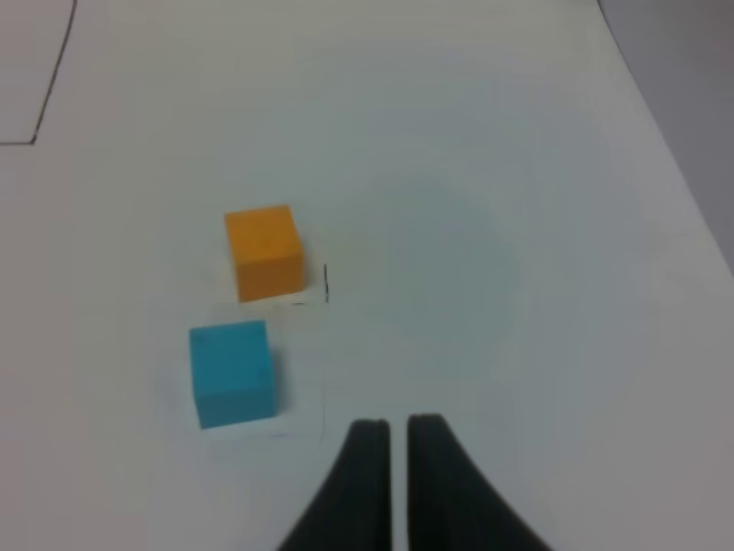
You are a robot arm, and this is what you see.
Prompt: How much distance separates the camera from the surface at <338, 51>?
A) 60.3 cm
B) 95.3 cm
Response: A)

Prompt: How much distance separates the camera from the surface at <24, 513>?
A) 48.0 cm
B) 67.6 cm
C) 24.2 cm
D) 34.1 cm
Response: D)

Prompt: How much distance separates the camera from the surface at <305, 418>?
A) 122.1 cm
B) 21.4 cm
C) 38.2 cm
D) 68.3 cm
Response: C)

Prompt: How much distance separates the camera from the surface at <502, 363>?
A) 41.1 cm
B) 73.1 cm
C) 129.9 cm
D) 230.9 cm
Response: A)

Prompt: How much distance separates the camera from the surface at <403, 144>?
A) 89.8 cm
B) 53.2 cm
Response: B)

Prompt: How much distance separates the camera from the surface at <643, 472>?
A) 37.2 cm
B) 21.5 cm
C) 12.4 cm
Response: A)

